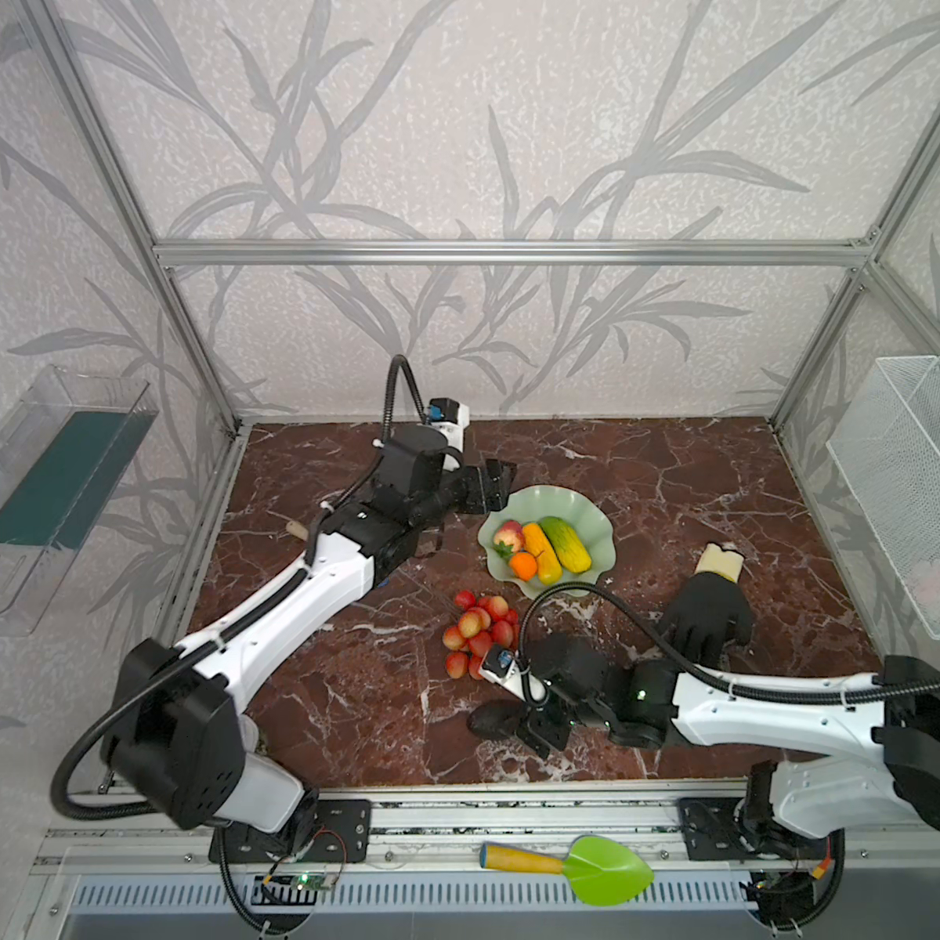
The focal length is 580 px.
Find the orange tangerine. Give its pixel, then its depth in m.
(522, 565), 0.975 m
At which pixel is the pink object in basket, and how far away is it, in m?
(934, 588), 0.748 m
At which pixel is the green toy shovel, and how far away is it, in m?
(600, 871), 0.725 m
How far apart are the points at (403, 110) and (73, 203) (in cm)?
47.9
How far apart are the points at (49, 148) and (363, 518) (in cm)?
66.8
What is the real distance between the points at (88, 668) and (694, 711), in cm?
82.6
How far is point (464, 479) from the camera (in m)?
0.719
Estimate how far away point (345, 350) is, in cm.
114.1
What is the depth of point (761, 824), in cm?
65.9
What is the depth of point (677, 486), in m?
1.132
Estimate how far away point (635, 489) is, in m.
1.123
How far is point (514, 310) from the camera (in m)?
1.079
